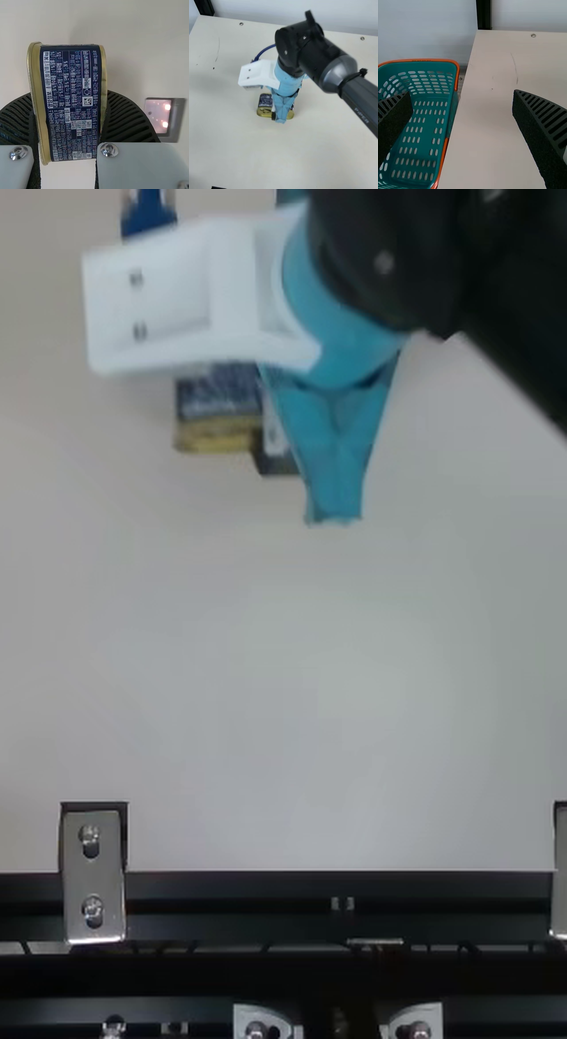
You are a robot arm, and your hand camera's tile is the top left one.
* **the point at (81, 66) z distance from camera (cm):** 9
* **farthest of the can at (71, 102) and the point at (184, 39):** point at (184, 39)
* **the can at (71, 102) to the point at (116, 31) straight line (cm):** 12
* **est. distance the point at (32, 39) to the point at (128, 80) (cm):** 12
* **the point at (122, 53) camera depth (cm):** 18
